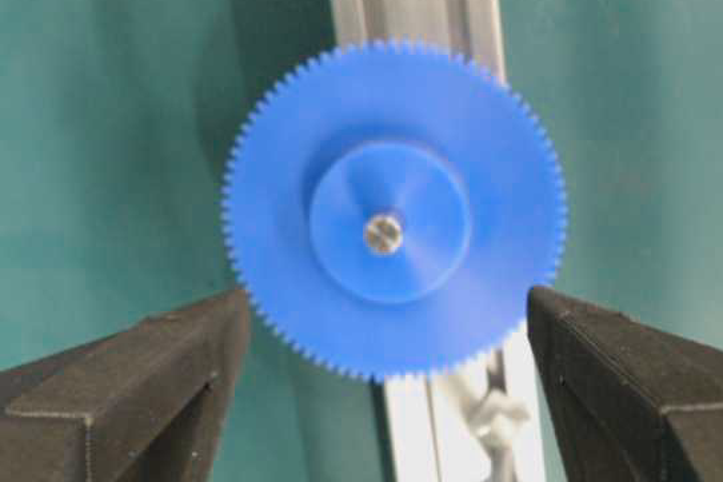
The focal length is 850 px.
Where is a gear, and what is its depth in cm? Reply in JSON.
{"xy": [396, 208], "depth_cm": 29.9}
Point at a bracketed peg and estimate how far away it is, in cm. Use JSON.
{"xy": [500, 461], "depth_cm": 34.8}
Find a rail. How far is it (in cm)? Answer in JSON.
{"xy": [415, 3], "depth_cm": 31.8}
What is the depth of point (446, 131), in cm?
30.3
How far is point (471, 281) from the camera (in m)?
0.312
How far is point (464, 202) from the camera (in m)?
0.301
